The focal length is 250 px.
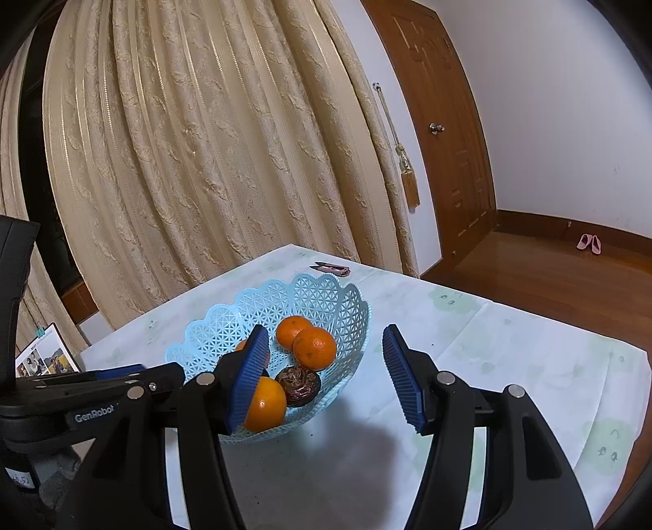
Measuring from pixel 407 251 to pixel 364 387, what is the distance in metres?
0.92

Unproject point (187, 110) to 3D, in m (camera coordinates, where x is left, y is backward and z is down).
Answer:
(0.386, -0.534, -0.446)

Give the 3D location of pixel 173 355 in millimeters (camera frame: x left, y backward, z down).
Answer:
(159, -221, 94)

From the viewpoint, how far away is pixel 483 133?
5.395 feet

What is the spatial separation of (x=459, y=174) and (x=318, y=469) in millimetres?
1843

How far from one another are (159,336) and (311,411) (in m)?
0.40

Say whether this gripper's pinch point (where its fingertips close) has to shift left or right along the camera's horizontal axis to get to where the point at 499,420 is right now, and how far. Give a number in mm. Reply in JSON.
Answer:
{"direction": "right", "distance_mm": 56}

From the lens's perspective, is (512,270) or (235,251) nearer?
(235,251)

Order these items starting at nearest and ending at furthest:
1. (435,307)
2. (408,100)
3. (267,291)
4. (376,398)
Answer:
(376,398) < (435,307) < (267,291) < (408,100)

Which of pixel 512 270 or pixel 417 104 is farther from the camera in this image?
pixel 512 270

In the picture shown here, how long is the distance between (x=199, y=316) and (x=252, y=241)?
0.43 metres

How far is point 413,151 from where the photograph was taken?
1.21 m

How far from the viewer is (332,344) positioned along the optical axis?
8.22 inches

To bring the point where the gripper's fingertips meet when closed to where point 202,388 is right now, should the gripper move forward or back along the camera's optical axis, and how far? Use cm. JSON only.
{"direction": "back", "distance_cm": 6.0}

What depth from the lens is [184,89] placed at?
1.660ft

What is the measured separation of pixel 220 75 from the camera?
62.6 centimetres

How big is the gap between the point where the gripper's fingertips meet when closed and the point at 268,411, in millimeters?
78

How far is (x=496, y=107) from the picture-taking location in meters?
1.41

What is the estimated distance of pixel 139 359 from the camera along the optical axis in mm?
327

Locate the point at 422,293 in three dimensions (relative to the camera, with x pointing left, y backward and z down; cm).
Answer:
(-11.7, -27.7, 3.0)

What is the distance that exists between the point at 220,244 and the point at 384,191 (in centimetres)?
63.3

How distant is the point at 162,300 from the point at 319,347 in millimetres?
614

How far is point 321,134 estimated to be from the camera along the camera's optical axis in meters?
0.84

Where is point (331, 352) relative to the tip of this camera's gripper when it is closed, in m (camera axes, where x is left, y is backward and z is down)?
(-0.006, -0.077, 0.036)

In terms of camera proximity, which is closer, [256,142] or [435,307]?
[435,307]

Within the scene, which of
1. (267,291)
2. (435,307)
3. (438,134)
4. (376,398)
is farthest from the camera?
(438,134)

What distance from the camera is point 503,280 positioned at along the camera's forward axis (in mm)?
1332
